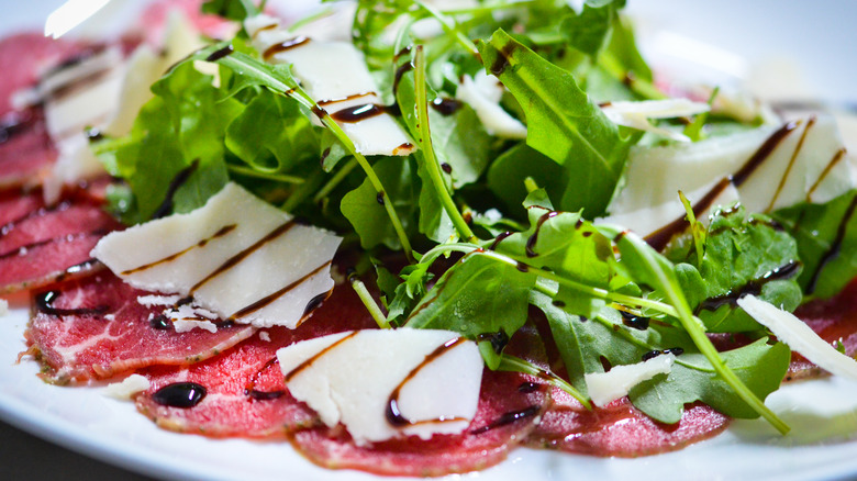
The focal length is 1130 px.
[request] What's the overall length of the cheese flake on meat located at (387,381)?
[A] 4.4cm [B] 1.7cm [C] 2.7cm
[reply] A
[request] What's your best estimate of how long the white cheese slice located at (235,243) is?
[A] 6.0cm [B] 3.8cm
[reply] A
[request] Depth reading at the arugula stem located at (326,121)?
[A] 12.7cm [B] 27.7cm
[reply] B
